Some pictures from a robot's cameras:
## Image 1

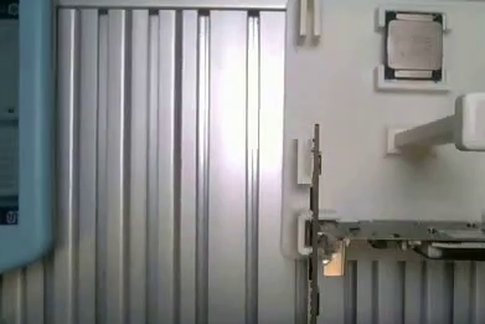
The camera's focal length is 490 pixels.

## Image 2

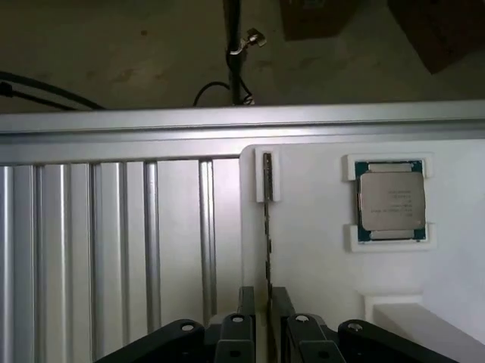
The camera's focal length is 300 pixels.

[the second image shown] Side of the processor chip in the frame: right.
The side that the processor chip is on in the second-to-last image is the right.
